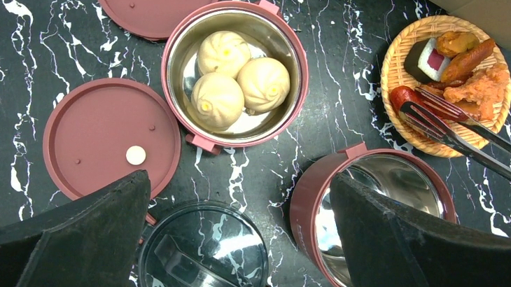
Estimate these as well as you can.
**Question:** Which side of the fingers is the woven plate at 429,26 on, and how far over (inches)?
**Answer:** It comes to 9.2 in to the right.

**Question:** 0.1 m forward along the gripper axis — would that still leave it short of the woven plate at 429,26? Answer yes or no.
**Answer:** yes

